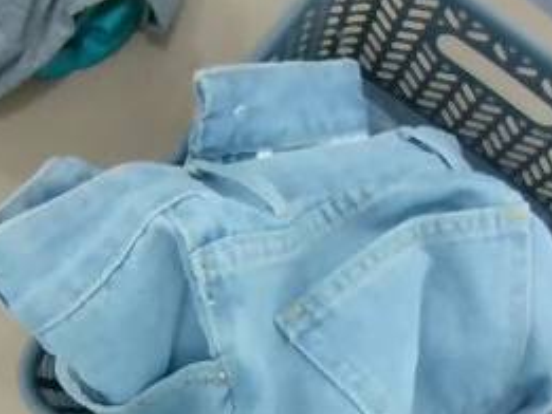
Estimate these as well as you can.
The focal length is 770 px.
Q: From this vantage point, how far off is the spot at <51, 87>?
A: 0.490 metres
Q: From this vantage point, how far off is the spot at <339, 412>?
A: 0.285 metres
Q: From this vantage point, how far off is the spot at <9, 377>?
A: 0.435 metres
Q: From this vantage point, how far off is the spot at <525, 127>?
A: 0.449 metres
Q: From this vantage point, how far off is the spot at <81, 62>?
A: 0.488 metres
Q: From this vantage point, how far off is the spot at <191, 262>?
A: 0.280 metres
